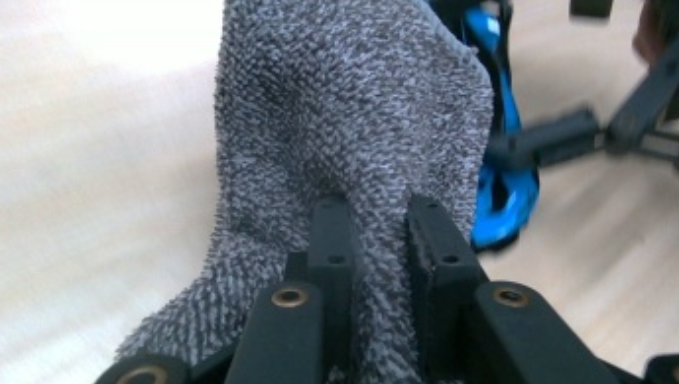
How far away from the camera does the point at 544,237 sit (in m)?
0.198

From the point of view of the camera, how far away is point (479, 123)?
0.098 m

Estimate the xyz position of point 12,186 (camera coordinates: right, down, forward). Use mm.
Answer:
(-115, -2, 148)

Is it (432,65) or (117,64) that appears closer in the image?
(432,65)

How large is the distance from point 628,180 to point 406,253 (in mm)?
215

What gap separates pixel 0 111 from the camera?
162 millimetres

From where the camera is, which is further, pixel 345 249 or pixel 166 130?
pixel 166 130

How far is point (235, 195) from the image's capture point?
100 mm

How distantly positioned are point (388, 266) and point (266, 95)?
0.149 ft

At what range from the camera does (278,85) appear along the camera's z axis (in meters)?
0.092

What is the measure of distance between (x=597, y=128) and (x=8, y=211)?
0.204m

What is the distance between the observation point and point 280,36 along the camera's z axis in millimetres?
89

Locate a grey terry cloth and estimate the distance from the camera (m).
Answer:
(351, 85), 0.086 m

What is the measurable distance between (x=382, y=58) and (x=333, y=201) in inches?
1.24

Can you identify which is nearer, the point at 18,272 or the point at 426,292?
the point at 426,292

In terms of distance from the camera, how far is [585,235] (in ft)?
0.674

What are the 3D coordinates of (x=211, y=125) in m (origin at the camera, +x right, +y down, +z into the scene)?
(-0.055, -0.029, 0.183)

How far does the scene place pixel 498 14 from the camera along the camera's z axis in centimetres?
22.4
